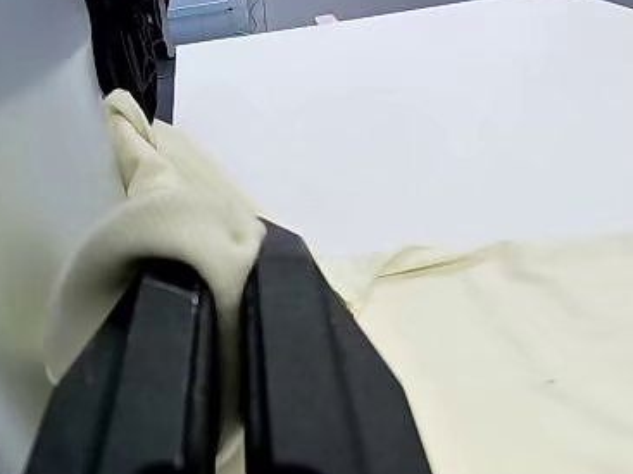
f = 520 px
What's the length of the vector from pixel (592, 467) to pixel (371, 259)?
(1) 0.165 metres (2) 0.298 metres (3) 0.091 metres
1
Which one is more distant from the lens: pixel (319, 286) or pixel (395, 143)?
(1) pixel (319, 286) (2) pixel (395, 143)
2
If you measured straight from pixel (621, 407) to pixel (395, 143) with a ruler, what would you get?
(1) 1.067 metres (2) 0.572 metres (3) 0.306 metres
3
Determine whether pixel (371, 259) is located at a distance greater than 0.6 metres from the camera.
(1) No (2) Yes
1
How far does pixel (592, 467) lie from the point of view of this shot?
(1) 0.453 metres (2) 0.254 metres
2
